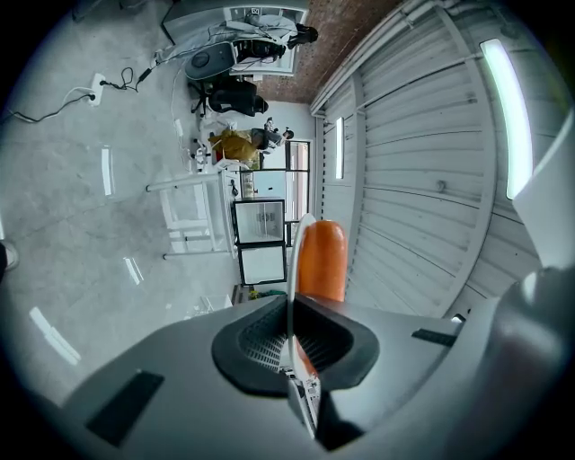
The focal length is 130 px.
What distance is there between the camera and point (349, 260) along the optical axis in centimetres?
271.0

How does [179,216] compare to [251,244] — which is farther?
[179,216]

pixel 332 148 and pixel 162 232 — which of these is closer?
pixel 162 232

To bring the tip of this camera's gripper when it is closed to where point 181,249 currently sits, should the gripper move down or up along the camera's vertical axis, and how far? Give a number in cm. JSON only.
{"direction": "down", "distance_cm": 20.2}

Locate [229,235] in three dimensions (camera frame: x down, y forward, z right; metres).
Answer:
(0.058, 1.111, -0.510)

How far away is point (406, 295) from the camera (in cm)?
141.6

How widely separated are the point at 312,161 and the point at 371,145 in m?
2.134

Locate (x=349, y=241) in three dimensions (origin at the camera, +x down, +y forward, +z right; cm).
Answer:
(24.0, 253.5, 120.4)

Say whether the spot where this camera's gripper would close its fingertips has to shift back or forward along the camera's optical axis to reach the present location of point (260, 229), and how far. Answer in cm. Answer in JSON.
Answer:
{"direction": "forward", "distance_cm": 133.0}

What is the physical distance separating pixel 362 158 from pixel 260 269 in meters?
2.358

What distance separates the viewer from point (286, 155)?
373.6 cm

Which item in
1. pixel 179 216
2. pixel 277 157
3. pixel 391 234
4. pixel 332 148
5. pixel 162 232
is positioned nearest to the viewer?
pixel 162 232

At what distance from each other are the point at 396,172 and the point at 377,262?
1460mm

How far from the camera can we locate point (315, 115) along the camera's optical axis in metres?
3.069

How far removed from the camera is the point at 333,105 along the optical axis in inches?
102.17

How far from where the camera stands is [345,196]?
2.847 meters

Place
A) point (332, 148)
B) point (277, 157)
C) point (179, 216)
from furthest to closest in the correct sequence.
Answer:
point (277, 157) > point (332, 148) > point (179, 216)

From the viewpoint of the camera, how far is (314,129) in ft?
11.157

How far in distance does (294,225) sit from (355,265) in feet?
7.760

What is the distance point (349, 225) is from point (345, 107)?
2.573 metres

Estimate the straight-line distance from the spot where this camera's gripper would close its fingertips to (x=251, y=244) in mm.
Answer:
1170

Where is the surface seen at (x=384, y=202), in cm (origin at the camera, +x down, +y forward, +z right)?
(-40.9, 181.9, 146.4)

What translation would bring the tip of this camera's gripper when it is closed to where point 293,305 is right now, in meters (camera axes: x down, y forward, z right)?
(0.005, -0.014, -0.005)

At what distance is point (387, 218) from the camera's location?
178.5cm

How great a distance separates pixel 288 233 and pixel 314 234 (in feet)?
14.460

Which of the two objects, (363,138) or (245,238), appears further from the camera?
(363,138)

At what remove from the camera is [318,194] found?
3.984 meters
